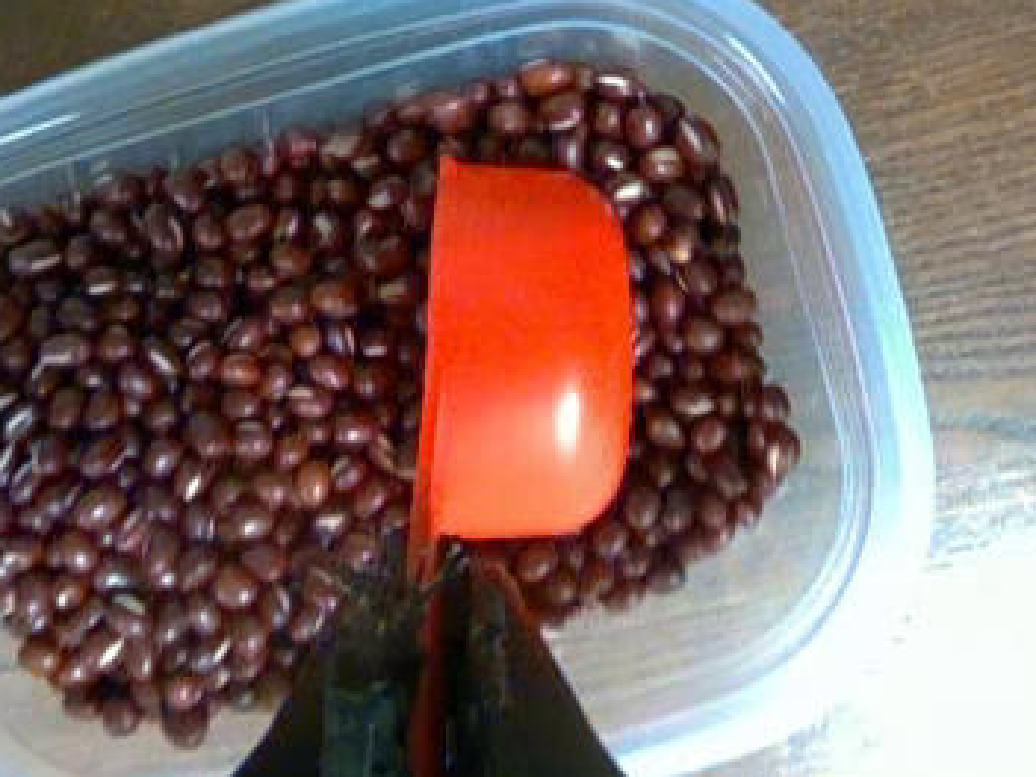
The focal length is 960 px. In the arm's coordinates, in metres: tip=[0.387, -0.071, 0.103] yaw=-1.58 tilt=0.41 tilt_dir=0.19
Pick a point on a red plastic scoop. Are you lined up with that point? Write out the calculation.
Red plastic scoop: pixel (526, 356)
Spot straight below the gripper: (473, 505)
Error right in the picture ≈ 0.008 m
Error up in the picture ≈ 0.021 m
Picture right, in the arm's axes = (cos(yaw), sin(yaw)) = (cos(-1.58), sin(-1.58)) = (-0.009, -1.000)
Picture up, in the arm's axes = (-sin(yaw), cos(yaw)) = (1.000, -0.009)
Move = error right × picture right + error up × picture up = 0.008 × (-0.009, -1.000) + 0.021 × (1.000, -0.009) = (0.021, -0.008) m
New position = tip + move = (0.387, -0.071) + (0.021, -0.008) = (0.408, -0.079) m
Distance to move = √(0.021² + (-0.008)²) = 0.022 m
Lined up (within 0.02 m)? 0.022 ≥ 0.02, so no
